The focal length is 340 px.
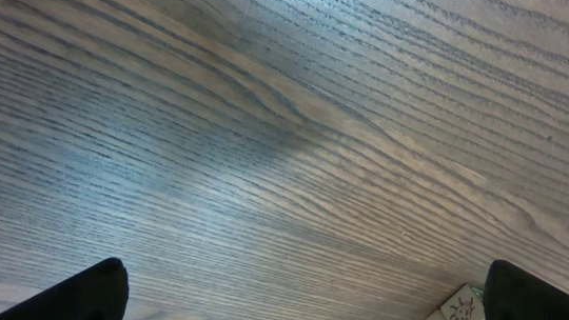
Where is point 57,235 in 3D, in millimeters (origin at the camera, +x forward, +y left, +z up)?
(172, 111, -37)

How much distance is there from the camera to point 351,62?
151 mm

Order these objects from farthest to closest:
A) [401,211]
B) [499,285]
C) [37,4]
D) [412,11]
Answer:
[401,211] > [412,11] > [37,4] > [499,285]

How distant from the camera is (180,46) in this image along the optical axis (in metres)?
0.14

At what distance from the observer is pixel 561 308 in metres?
0.07

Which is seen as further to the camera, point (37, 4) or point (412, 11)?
point (412, 11)

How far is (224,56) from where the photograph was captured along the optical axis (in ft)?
0.46

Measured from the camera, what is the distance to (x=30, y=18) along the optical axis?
12.4 centimetres

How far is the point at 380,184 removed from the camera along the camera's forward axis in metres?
0.19

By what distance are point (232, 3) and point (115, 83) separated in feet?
0.19

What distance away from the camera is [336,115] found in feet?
0.54

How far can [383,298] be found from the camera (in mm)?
246

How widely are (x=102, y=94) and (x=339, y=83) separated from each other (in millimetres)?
100

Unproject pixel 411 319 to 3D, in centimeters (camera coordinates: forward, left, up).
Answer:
(26.8, -10.2, -12.8)

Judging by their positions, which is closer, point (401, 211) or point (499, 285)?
point (499, 285)

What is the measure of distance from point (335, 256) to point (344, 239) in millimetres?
14

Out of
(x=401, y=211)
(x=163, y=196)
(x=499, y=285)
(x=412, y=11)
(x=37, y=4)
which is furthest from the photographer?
(x=401, y=211)

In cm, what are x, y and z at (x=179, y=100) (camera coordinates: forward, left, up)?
(14.8, 4.4, 2.5)

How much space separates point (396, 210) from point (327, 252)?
50 millimetres

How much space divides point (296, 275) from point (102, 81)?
6.03 inches

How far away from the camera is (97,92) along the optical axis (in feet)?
0.46

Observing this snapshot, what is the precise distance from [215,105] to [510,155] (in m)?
0.17

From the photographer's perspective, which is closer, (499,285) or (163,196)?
(499,285)
